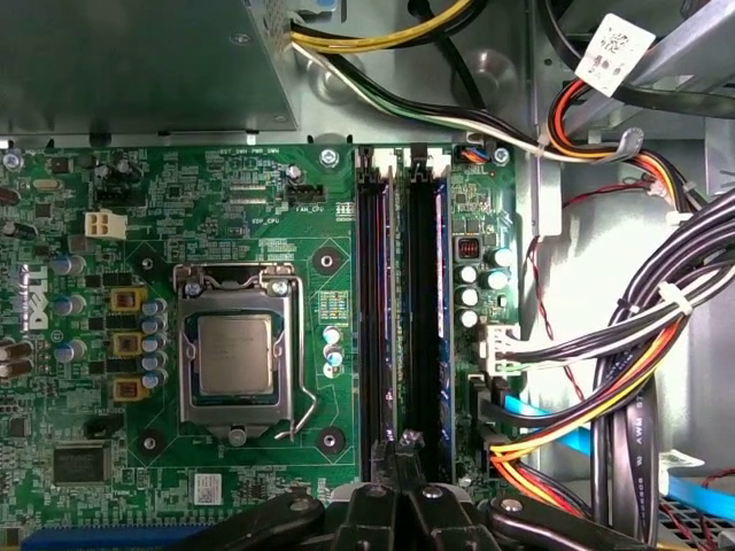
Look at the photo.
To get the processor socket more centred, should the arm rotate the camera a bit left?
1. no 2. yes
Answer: 2
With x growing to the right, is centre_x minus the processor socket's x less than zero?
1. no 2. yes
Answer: 1
